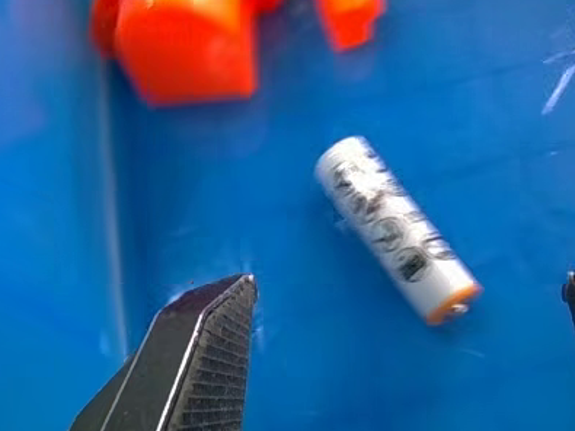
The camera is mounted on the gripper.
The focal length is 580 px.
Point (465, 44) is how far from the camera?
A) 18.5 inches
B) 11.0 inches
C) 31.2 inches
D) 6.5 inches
D
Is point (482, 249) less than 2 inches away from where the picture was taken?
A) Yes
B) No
B
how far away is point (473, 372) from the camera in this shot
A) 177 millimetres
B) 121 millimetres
B
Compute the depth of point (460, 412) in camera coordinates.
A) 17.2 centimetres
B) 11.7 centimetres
B
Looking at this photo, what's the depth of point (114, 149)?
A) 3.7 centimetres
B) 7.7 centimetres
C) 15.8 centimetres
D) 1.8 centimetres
C
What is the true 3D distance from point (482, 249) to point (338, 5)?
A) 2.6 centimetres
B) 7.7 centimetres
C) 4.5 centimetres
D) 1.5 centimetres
B
